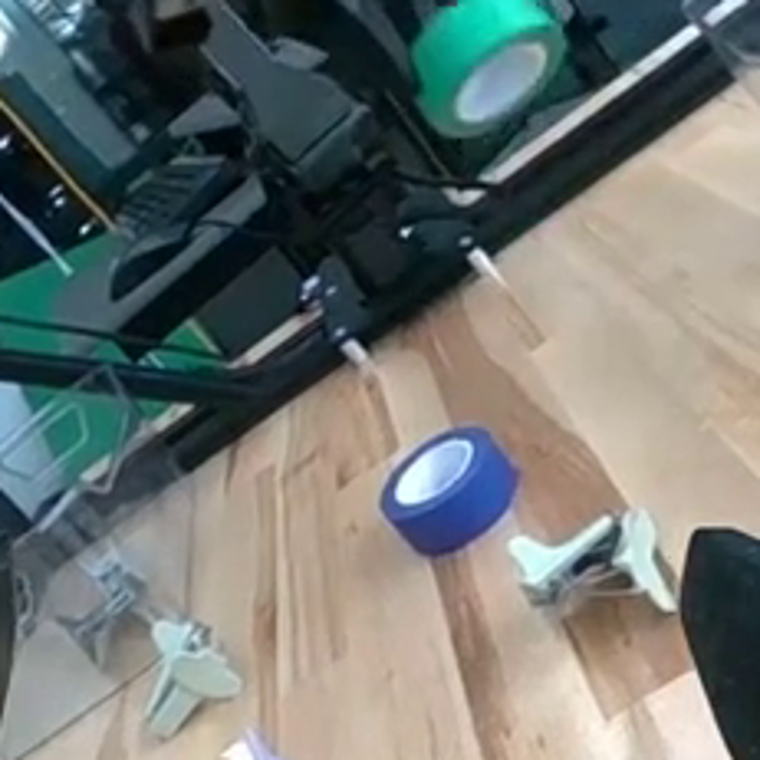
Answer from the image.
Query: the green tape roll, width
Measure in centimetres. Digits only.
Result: 5.9
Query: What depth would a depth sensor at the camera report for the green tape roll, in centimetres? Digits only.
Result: 40.7
